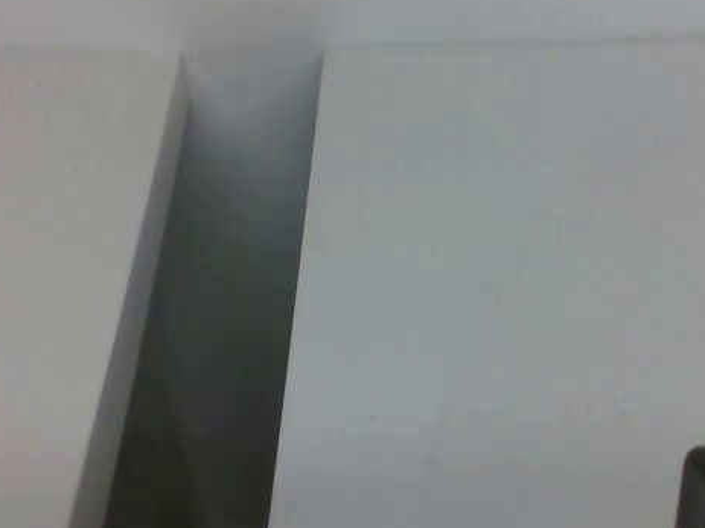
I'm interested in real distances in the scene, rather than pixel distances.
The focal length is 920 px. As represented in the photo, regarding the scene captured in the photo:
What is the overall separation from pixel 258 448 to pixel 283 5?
1.333 ft

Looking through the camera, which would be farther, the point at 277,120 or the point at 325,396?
the point at 277,120

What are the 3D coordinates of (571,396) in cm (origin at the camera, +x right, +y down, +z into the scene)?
(8.1, 4.9, 33.8)

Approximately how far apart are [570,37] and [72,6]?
301mm

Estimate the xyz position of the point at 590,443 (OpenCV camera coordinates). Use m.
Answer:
(0.084, 0.063, 0.321)

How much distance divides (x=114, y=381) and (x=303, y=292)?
84 mm

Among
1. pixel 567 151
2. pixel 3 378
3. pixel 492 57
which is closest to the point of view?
pixel 3 378

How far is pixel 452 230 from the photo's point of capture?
0.42 metres

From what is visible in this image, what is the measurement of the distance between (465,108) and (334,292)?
170 mm

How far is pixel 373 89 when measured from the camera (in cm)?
52.9

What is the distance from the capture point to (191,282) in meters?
0.69

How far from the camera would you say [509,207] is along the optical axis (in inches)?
17.10

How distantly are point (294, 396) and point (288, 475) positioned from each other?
3.7 centimetres

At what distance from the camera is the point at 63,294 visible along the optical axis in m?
0.40

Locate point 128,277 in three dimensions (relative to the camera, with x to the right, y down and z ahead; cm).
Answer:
(-9.8, 0.6, 40.7)

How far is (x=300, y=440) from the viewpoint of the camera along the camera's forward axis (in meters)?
0.33

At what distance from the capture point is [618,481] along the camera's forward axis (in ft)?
1.01

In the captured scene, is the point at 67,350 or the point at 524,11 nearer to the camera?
the point at 67,350

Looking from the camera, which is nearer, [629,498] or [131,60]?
[629,498]

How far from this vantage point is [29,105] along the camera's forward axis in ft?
1.74

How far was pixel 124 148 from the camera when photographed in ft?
1.61

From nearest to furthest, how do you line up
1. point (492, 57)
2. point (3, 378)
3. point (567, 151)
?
point (3, 378) → point (567, 151) → point (492, 57)

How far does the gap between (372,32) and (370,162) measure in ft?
0.44
